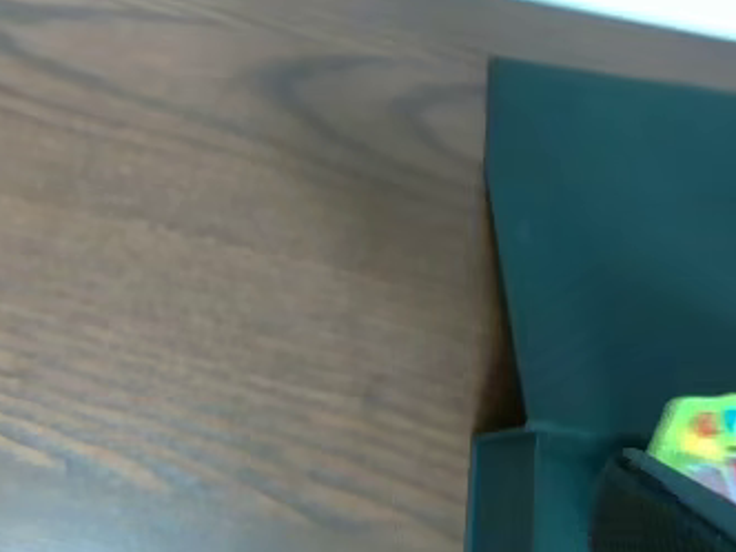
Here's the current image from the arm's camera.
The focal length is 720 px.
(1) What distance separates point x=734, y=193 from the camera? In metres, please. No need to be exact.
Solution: 0.48 metres
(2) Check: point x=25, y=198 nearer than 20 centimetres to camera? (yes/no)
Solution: No
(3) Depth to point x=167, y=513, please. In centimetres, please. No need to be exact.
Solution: 38 centimetres
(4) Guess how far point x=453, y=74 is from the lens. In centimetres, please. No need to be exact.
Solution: 48 centimetres
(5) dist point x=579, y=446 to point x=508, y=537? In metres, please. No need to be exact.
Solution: 0.06 metres
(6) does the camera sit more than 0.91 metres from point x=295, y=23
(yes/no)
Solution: No
